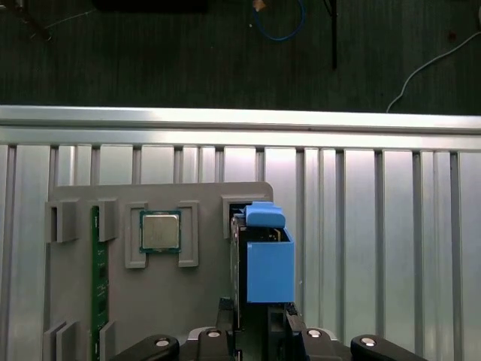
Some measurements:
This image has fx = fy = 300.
Q: Would the processor make it through a 5 cm-wide passage? Answer yes or no.
A: Yes.
Q: If you stretched a string from the processor @ [159, 231] straight to the disk @ [263, 263], how long would it be?
A: I'd say 15.8 cm.
Q: The disk and the memory stick: which one is nearer to the camera?
A: The closer one is the disk.
